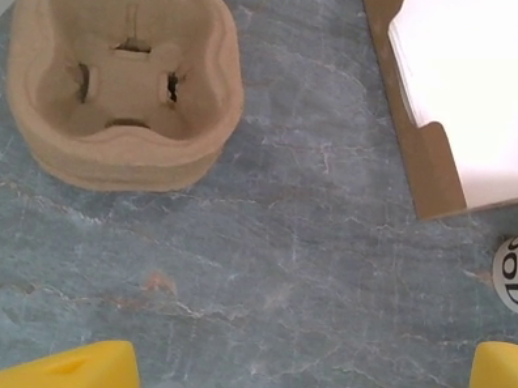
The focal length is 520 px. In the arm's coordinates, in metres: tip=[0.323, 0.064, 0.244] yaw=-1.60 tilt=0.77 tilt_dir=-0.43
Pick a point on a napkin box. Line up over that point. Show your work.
Napkin box: pixel (500, 56)
Where the gripper would land: (170, 325)
Error right in the picture ~ 0.234 m
Error up in the picture ~ 0.195 m
Picture right, in the arm's axes = (cos(yaw), sin(yaw)) = (cos(-1.60), sin(-1.60)) = (-0.029, -1.000)
Picture up, in the arm's axes = (-sin(yaw), cos(yaw)) = (1.000, -0.029)
Move = error right * picture right + error up * picture up = 0.234 * (-0.029, -1.000) + 0.195 * (1.000, -0.029) = (0.188, -0.240) m
Target = tip + move = (0.323, 0.064) + (0.188, -0.240) = (0.511, -0.176) m
Length of the move = sqrt(0.188**2 + (-0.240)**2) = 0.305 m
Lined up before the move (within 0.02 m)? 0.305 >= 0.02, so no
